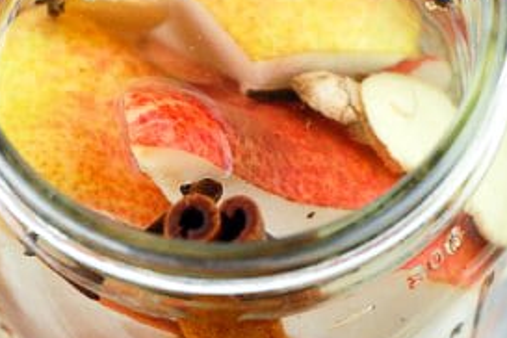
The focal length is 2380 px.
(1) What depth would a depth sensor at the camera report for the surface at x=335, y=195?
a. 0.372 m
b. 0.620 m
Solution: a
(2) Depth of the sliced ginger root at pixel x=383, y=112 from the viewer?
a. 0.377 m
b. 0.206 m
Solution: a
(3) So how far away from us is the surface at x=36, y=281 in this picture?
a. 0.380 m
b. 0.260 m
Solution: a
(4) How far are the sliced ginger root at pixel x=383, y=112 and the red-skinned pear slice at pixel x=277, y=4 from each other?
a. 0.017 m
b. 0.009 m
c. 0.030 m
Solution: c
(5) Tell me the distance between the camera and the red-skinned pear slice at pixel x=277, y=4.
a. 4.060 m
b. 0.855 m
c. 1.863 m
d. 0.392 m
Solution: d
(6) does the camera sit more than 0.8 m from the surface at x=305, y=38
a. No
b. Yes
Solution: a
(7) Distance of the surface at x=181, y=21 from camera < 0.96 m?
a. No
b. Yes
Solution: b
